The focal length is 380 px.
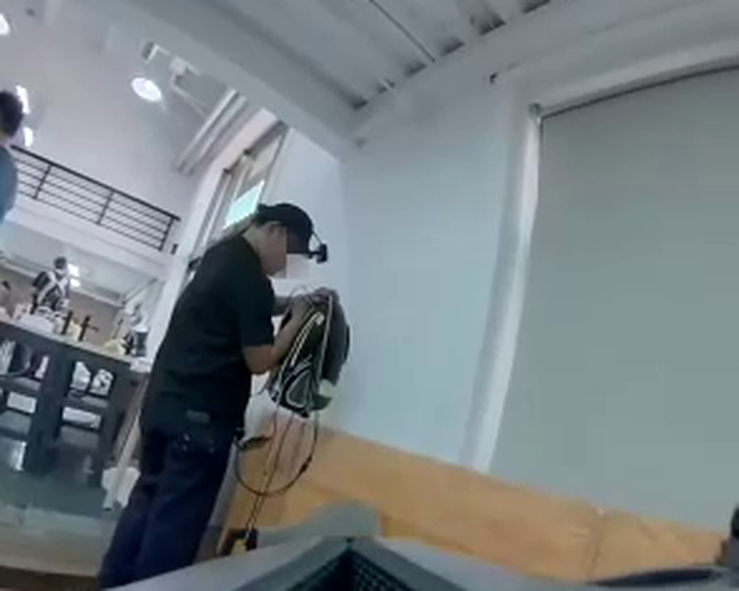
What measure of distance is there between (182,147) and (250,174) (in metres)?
2.161

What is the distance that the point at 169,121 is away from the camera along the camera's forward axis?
6.109 meters

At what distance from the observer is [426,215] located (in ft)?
5.466

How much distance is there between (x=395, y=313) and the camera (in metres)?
1.552

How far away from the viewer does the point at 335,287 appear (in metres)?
1.938

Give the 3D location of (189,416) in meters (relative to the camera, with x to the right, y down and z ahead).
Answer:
(-0.583, 0.384, 1.108)

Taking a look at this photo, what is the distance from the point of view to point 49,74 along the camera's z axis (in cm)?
464.2

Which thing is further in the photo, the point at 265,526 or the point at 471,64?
the point at 471,64

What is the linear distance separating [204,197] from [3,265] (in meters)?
3.821

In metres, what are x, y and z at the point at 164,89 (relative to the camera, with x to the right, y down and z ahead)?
(-3.271, -3.476, 5.447)

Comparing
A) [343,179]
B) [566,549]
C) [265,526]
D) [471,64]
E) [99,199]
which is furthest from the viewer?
[99,199]

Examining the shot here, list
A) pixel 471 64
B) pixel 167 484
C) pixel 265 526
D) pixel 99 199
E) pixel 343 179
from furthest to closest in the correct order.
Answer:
pixel 99 199
pixel 343 179
pixel 471 64
pixel 265 526
pixel 167 484

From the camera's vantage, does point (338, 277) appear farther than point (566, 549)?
Yes

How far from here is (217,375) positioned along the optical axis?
1.156 metres

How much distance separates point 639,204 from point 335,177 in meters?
1.752

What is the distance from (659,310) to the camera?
3.319 ft

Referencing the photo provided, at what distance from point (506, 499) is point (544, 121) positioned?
1.586m

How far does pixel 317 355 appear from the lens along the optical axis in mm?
1320

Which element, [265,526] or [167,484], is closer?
[167,484]

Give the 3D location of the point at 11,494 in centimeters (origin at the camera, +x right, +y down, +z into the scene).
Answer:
(-161.0, 85.1, 114.1)

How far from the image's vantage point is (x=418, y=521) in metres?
1.039

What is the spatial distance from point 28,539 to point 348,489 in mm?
1349

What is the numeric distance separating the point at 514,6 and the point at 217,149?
19.012 feet
